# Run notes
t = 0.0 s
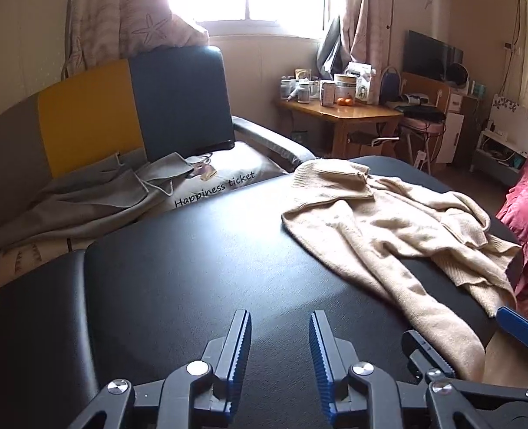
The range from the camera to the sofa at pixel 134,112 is 0.859 m.
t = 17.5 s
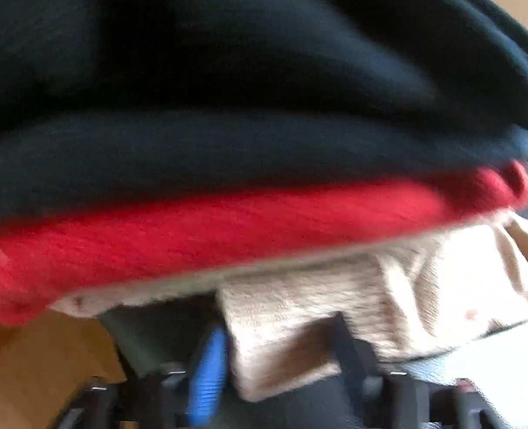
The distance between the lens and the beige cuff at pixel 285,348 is 0.102 m.
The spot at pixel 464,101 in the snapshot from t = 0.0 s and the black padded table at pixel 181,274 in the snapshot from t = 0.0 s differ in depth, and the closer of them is the black padded table at pixel 181,274 in the snapshot from t = 0.0 s.
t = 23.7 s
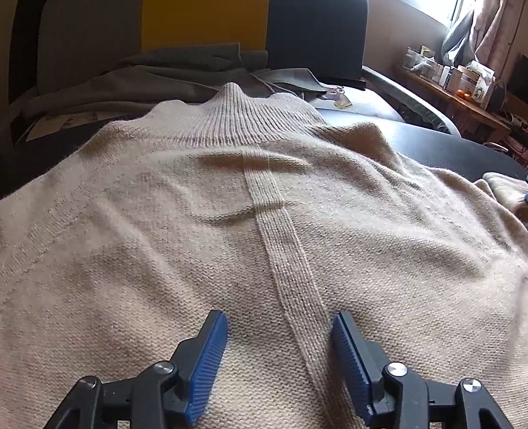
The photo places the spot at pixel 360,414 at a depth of 0.061 m.
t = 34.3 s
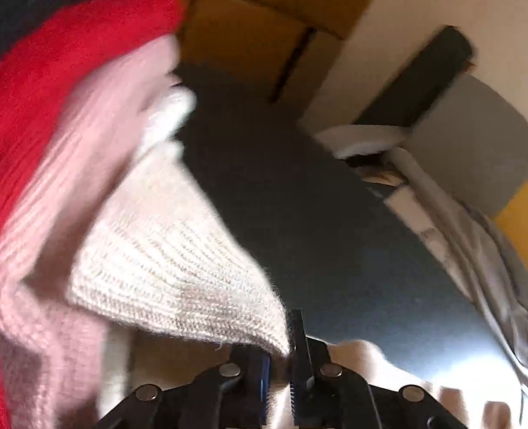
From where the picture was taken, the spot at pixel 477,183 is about 0.613 m away.
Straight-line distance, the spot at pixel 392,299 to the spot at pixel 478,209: 0.635 m.
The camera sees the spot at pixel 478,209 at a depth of 0.603 m.
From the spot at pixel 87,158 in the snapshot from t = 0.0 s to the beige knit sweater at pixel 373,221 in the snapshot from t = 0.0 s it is 0.928 m.
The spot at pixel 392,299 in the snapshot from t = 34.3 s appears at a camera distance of 0.227 m.
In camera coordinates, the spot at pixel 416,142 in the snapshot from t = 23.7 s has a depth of 0.346 m.
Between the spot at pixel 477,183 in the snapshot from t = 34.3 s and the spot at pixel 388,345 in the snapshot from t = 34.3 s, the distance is 0.711 m.
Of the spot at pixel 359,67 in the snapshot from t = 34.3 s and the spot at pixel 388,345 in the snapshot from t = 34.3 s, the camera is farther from the spot at pixel 359,67 in the snapshot from t = 34.3 s.
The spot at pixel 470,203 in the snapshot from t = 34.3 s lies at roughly 0.627 m from the camera.
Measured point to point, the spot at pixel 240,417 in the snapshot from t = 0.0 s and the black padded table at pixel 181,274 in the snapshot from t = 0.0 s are 0.240 m apart.
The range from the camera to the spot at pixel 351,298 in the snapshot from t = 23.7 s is 0.121 m.
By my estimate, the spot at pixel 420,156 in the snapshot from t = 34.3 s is 0.717 m from the camera.
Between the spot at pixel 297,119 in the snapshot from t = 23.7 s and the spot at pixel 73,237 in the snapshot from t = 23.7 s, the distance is 0.231 m.
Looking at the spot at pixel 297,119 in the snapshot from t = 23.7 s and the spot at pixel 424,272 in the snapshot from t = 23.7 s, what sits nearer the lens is the spot at pixel 424,272 in the snapshot from t = 23.7 s.
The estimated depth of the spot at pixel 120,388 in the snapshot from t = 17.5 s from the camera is 0.064 m.
